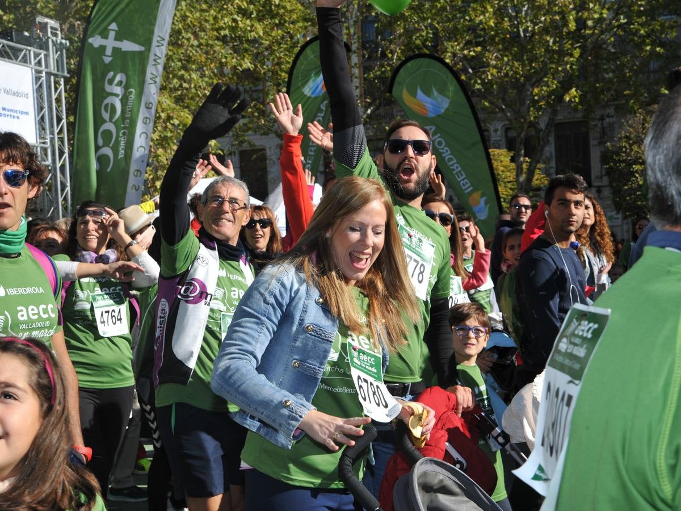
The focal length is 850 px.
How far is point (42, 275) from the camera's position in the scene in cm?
385

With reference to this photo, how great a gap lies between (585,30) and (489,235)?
17.4m

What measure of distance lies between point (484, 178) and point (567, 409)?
9.88 metres

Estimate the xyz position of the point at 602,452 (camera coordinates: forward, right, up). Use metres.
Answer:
(1.35, 0.42, -0.31)

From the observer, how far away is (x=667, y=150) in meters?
1.38

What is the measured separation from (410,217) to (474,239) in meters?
3.82

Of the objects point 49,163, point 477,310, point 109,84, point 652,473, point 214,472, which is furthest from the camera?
point 49,163

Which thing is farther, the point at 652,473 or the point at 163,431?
the point at 163,431

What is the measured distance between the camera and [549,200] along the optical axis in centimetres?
557

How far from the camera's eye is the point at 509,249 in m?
7.45

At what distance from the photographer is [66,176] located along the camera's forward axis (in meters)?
13.1

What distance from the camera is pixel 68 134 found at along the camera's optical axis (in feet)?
63.7

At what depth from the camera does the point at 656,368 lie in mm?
1286

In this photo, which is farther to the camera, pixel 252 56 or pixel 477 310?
pixel 252 56

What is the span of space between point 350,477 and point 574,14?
79.2 ft

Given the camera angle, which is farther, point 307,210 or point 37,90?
point 37,90

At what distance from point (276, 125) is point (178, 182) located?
89.5ft

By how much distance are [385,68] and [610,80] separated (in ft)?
23.5

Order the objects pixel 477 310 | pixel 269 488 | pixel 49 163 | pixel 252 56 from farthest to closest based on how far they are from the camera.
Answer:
pixel 252 56, pixel 49 163, pixel 477 310, pixel 269 488

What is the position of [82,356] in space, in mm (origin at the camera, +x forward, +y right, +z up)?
(5488, -1652, -649)

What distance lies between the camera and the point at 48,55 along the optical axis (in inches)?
505

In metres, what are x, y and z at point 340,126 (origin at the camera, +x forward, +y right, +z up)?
(3.65, 0.00, 0.55)

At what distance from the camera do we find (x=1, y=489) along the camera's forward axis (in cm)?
232
